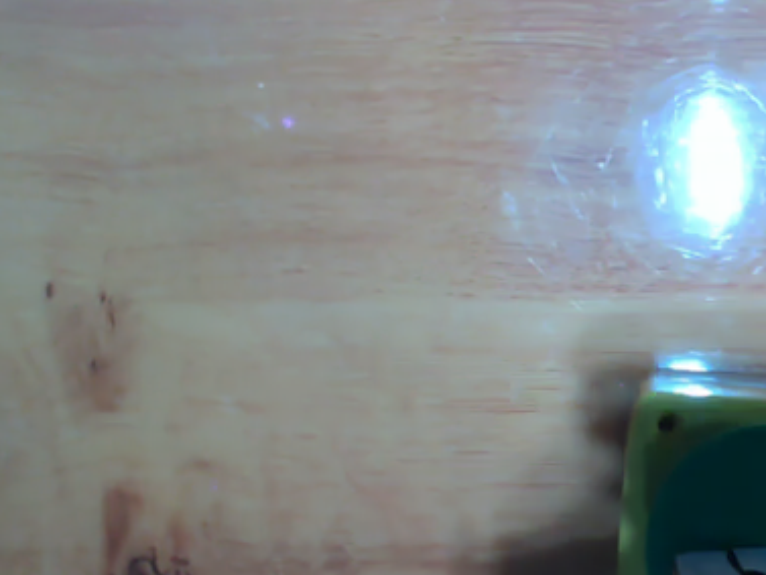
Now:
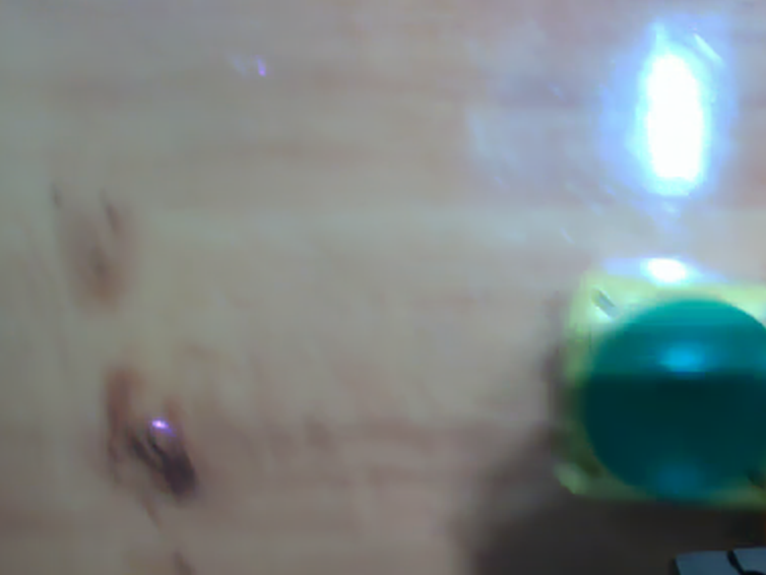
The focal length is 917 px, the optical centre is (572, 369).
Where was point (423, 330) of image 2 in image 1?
[453, 439]
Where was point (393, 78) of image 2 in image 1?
[416, 161]
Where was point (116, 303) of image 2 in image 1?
[115, 415]
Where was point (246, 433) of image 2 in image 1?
[258, 557]
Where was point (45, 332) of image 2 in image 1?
[39, 447]
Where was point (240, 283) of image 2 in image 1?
[250, 390]
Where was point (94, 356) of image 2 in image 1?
[91, 473]
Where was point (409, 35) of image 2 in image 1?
[433, 113]
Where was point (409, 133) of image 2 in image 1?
[435, 220]
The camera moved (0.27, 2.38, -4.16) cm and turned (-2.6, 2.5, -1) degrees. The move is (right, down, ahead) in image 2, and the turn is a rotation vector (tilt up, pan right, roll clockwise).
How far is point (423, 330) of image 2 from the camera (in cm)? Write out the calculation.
In image 1: (453, 439)
Lens distortion: small
Without the rotation = (453, 439) rotated by (2.6, -2.5, 1) degrees = (412, 395)
Disparity in y = 395 - 330 = 65 px
Pixels from centre = 395 - 369 = 26 px
Depth = (focal length * move down - pixels from centre * move ahead) / disparity = (917 * 2.38 - 26 * (-4.16)) / 65 = (2182.46 - (-108.16)) / 65 = 2290.62 / 65 = 35.2 cm
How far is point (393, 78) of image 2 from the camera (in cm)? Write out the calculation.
In image 1: (416, 161)
Lens distortion: small
Without the rotation = (416, 161) rotated by (2.6, -2.5, 1) degrees = (377, 112)
Disparity in y = 112 - 78 = 34 px
Pixels from centre = 112 - 369 = -257 px
Depth = (focal length * move down - pixels from centre * move ahead) / disparity = (917 * 2.38 - (-257) * (-4.16)) / 34 = (2182.46 - 1069.12) / 34 = 1113.34 / 34 = 32.7 cm
